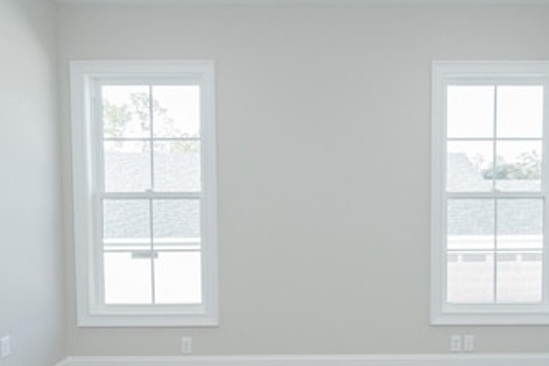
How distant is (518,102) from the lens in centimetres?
321

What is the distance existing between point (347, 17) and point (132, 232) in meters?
2.30

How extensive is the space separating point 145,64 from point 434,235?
249 centimetres

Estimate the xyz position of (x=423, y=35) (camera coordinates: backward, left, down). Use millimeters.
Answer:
(-3234, -1116, -1088)

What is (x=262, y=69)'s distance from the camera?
3.40 metres

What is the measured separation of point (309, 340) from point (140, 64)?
7.91ft

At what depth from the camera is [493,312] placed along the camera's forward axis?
10.3 ft

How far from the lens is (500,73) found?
3160mm

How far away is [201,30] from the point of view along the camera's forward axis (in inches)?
136

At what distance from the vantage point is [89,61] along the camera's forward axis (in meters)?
3.57

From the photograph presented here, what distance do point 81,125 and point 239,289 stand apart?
1693 mm

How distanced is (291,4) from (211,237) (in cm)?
181

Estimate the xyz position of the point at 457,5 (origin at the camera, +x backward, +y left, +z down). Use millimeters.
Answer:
(-3191, -1361, -1300)

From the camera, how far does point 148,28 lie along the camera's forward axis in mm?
3516

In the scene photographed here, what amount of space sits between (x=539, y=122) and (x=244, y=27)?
2.35m

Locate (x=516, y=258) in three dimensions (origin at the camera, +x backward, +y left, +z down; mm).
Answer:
(-3178, -1876, 584)

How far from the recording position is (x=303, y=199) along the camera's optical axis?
3339 mm

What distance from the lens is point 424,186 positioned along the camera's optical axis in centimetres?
321
